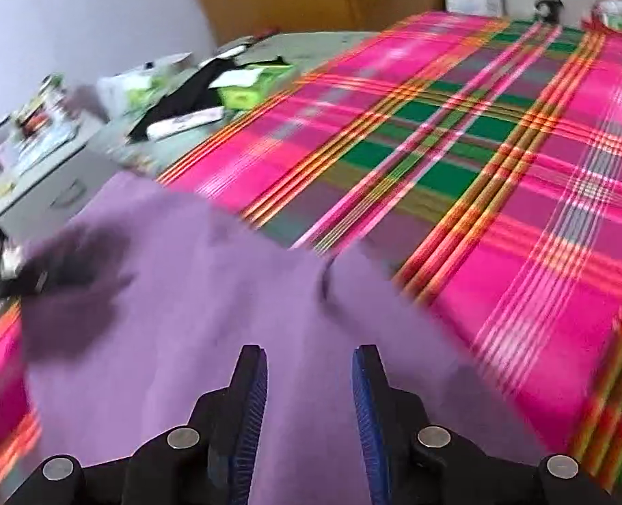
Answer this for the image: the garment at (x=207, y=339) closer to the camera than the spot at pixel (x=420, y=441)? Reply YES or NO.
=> NO
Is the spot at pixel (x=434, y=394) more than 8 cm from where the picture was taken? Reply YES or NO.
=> YES
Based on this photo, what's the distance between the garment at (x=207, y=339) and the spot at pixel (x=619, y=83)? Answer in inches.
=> approximately 17.0 in
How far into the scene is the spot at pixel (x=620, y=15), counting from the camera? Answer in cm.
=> approximately 71.7 cm
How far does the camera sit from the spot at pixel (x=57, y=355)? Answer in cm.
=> approximately 23.7 cm
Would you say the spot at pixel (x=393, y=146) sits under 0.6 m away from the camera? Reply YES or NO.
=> YES
